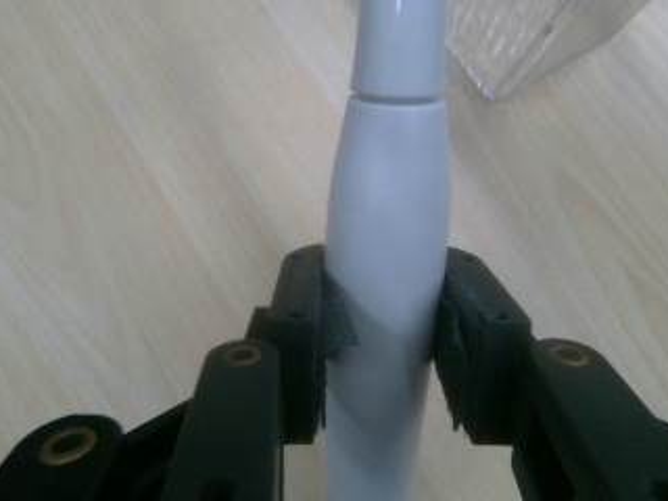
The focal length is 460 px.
camera range to the surface at x=161, y=234: 7.3 inches.
far object the surface at x=525, y=439 vs the surface at x=529, y=207: The surface at x=529, y=207.
the surface at x=639, y=199 → the surface at x=161, y=234 length: 7.9 inches.
camera proximity the surface at x=122, y=309 vs the surface at x=347, y=420: The surface at x=347, y=420.
the surface at x=525, y=439 / the surface at x=69, y=209 distance: 7.4 inches.
